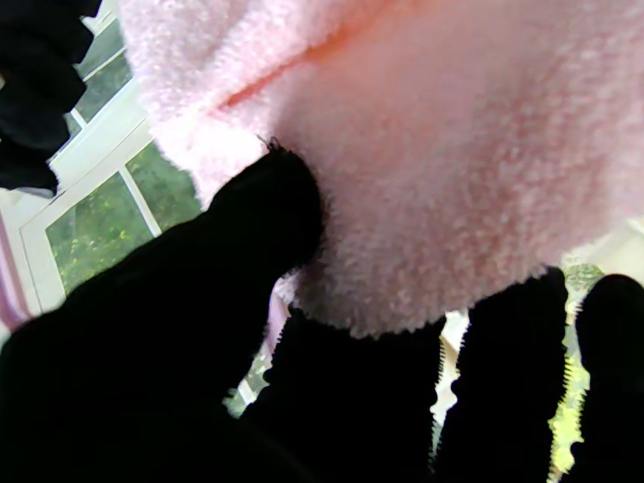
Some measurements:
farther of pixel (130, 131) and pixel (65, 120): Pixel (130, 131).
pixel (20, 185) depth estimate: 18.6cm.
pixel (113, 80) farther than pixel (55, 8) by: 65.9cm.
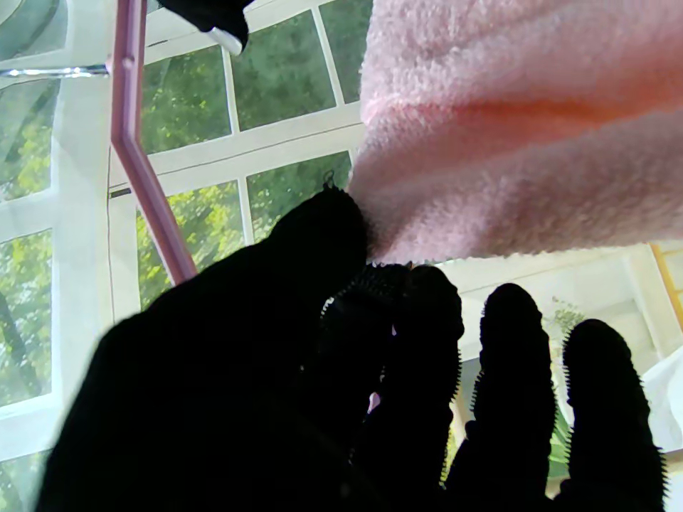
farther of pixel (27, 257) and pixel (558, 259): Pixel (27, 257).
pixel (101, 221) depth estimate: 62.3cm.
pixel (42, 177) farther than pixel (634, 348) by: 16.7cm.
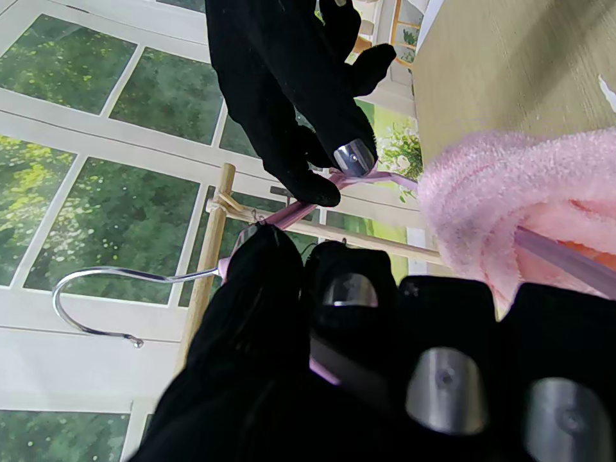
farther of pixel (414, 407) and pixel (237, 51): Pixel (237, 51).
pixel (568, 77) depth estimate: 36.2cm.
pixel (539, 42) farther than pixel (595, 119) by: 8.7cm.
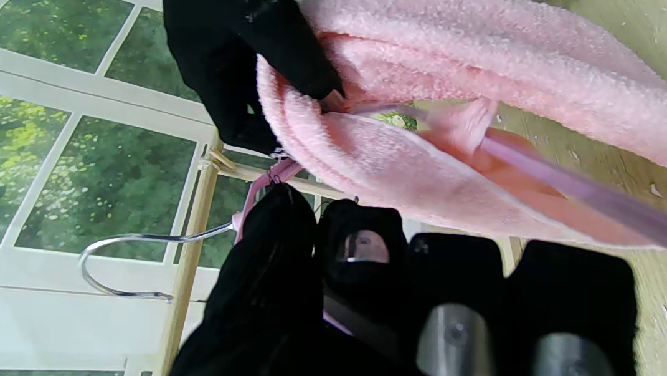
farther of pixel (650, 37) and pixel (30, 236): Pixel (30, 236).
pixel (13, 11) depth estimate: 59.5cm.
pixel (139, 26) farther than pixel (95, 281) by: 22.6cm.
